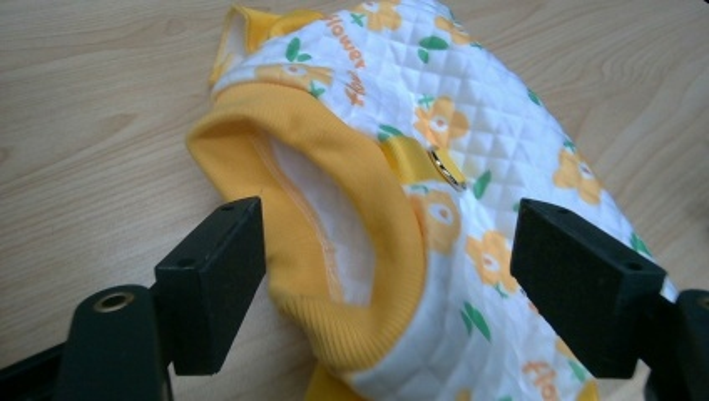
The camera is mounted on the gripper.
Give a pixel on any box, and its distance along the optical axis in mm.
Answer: I can't see the box here.
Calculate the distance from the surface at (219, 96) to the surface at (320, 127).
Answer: about 48 mm
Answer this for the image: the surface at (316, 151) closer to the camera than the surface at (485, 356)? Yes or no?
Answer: no
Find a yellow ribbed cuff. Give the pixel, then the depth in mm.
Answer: (251, 167), 141 mm
